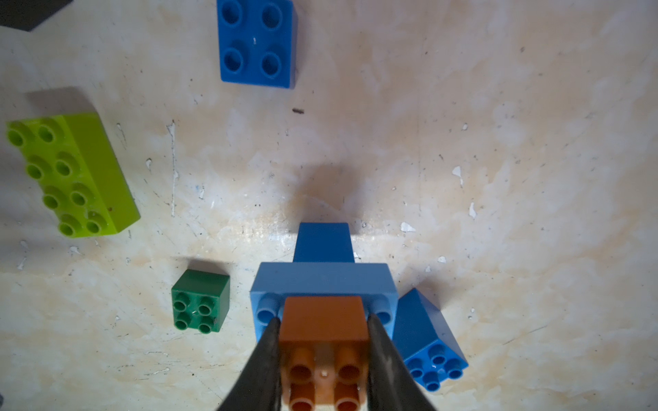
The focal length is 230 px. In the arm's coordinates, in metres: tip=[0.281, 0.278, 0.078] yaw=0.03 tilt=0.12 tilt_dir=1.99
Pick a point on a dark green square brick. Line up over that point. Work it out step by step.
Dark green square brick: pixel (199, 291)
Going straight down, the gripper lands at: (323, 329)
Error right in the image ≈ -0.084 m
Error up in the image ≈ -0.026 m, after correcting for the viewing angle (in raw pixels, the point is above the landing spot)
Image right, in the arm's axes = (cos(yaw), sin(yaw)) = (cos(0.03), sin(0.03)) = (1.000, 0.030)
Image up, in the arm's axes = (-sin(yaw), cos(yaw)) = (-0.030, 1.000)
Move = error right × image right + error up × image up = -0.084 × (1.000, 0.030) + (-0.026) × (-0.030, 1.000) = (-0.083, -0.029) m
New position = tip + move = (0.281, 0.278) + (-0.083, -0.029) = (0.198, 0.249) m
Distance to move = √((-0.083)² + (-0.029)²) = 0.088 m
Already lined up (within 0.02 m)? 0.088 ≥ 0.02, so no
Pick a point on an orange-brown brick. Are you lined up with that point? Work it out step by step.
Orange-brown brick: pixel (323, 334)
Going straight down, the gripper lands at: (323, 329)
Error right in the image ≈ 0.000 m
Error up in the image ≈ 0.013 m, after correcting for the viewing angle (in raw pixels, the point is below the landing spot)
Image right, in the arm's axes = (cos(yaw), sin(yaw)) = (cos(0.03), sin(0.03)) = (1.000, 0.030)
Image up, in the arm's axes = (-sin(yaw), cos(yaw)) = (-0.030, 1.000)
Move = error right × image right + error up × image up = 0.000 × (1.000, 0.030) + 0.013 × (-0.030, 1.000) = (0.000, 0.013) m
New position = tip + move = (0.281, 0.278) + (0.000, 0.013) = (0.281, 0.291) m
Distance to move = √(0.000² + 0.013²) = 0.013 m
Lined up (within 0.02 m)? 0.013 < 0.02, so yes
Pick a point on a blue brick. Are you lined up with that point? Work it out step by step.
Blue brick: pixel (257, 24)
Going straight down, the gripper lands at: (323, 329)
Error right in the image ≈ -0.031 m
Error up in the image ≈ 0.111 m
Image right, in the arm's axes = (cos(yaw), sin(yaw)) = (cos(0.03), sin(0.03)) = (1.000, 0.030)
Image up, in the arm's axes = (-sin(yaw), cos(yaw)) = (-0.030, 1.000)
Move = error right × image right + error up × image up = -0.031 × (1.000, 0.030) + 0.111 × (-0.030, 1.000) = (-0.034, 0.110) m
New position = tip + move = (0.281, 0.278) + (-0.034, 0.110) = (0.247, 0.388) m
Distance to move = √((-0.034)² + 0.110²) = 0.115 m
Lined up (within 0.02 m)? 0.115 ≥ 0.02, so no
